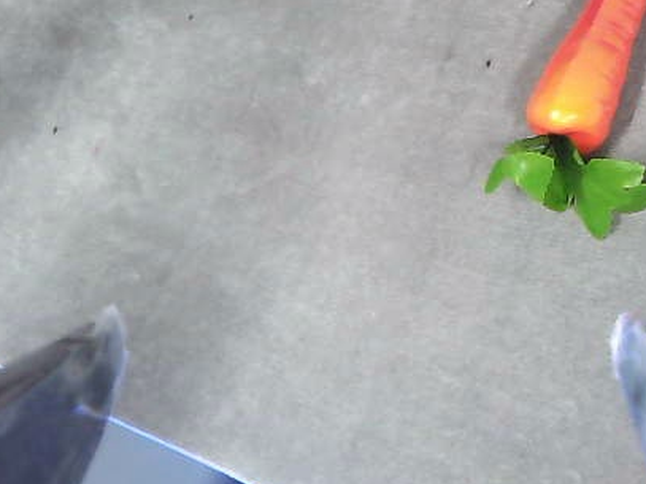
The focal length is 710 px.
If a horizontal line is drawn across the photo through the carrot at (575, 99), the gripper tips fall below it.
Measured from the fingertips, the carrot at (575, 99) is 0.238 metres away.
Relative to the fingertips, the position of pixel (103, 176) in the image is higher.
